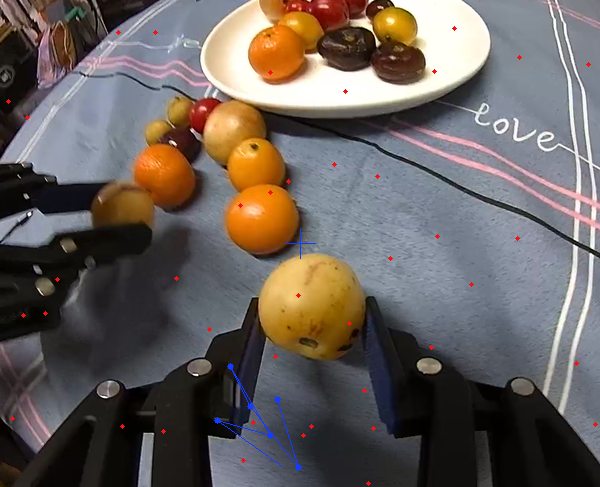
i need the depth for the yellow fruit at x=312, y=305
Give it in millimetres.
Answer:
roughly 98 mm
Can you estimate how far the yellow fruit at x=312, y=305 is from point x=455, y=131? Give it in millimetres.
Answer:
roughly 165 mm
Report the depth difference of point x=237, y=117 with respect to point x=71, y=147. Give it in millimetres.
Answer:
roughly -93 mm
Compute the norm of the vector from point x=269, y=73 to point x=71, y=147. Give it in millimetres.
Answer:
roughly 251 mm
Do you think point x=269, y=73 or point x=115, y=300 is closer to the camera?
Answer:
point x=115, y=300
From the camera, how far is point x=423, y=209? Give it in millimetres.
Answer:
roughly 169 mm
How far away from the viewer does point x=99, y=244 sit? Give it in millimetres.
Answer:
roughly 124 mm
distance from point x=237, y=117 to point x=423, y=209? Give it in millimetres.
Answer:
roughly 130 mm
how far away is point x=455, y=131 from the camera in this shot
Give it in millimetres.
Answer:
roughly 188 mm
